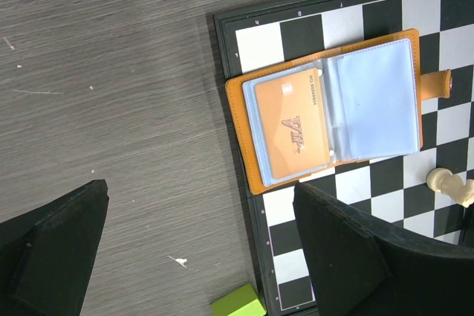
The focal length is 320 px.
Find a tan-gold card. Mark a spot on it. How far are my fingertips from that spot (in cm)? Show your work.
Where the fingertips would meet: at (198, 186), depth ≈ 14.9 cm
Tan-gold card: at (289, 95), depth ≈ 26.1 cm
Ahead = object depth - fingertip depth = 26.1 - 14.9 = 11.2 cm
Right of the fingertips ≈ 7.2 cm
Down from the fingertips ≈ -6.0 cm
Total distance = sqrt(ahead^2 + right^2 + down^2) = sqrt(11.2^2 + 7.2^2 + (-6.0)^2) = 14.6 cm
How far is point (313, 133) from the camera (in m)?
0.275
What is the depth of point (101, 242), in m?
0.307
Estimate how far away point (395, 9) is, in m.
0.264
